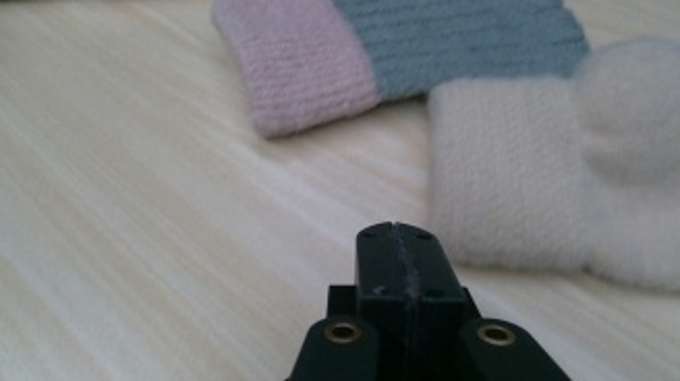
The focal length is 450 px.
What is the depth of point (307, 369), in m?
0.063
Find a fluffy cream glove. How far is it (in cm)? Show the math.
Pixel: (608, 174)
Endpoints: (608, 48), (608, 276)
Size in pixels = 276 − 48 = 228 px
Real size ≈ 8.3 cm
Distance from the camera = focal length × real size / size in pixels = 450 × 8.3 / 228 = 16.4 cm
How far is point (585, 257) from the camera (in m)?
0.154
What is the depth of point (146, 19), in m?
0.230
